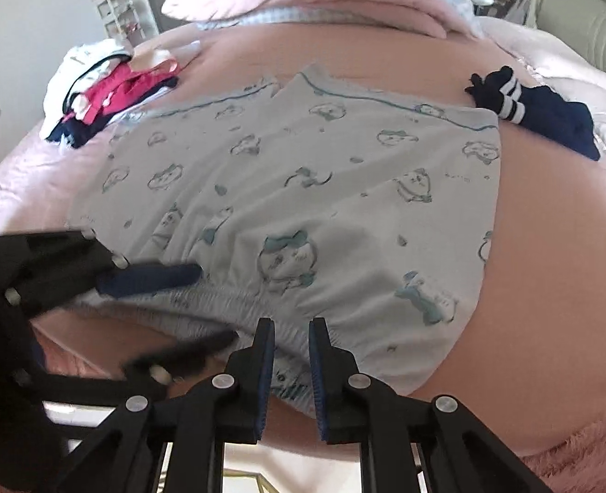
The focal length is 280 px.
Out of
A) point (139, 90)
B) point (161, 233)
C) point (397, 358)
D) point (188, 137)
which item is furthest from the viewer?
point (139, 90)

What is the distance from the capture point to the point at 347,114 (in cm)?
28.1

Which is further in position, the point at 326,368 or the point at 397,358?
the point at 397,358

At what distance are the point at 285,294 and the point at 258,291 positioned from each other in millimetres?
17

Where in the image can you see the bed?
[548, 254]

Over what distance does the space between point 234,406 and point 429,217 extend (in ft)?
0.581

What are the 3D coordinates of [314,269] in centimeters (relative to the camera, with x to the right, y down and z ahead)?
(0.7, 1.4, 17.0)

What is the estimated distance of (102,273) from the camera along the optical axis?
133 mm

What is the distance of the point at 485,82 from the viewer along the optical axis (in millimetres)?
267

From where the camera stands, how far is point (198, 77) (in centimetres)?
42.6

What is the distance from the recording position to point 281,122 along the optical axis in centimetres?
28.5

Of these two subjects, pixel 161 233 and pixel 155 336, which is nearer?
pixel 155 336

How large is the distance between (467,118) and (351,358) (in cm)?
30.2

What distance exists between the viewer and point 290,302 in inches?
6.41

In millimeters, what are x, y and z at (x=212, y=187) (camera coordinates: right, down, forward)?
(-77, -51, 234)

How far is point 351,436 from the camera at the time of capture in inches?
2.54

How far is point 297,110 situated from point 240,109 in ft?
0.246

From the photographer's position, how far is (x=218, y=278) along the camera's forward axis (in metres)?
0.180
